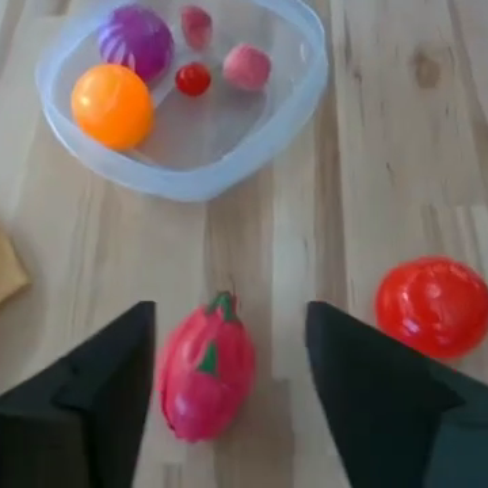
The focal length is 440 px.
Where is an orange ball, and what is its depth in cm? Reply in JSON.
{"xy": [110, 99], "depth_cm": 27.4}
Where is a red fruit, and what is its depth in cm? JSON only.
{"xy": [206, 358], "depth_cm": 20.4}
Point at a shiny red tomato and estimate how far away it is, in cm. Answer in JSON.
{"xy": [191, 76], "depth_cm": 29.8}
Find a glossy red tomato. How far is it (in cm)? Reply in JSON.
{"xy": [435, 305], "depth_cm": 21.2}
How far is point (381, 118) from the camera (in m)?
0.294
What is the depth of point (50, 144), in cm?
31.4
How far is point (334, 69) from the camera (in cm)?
31.4
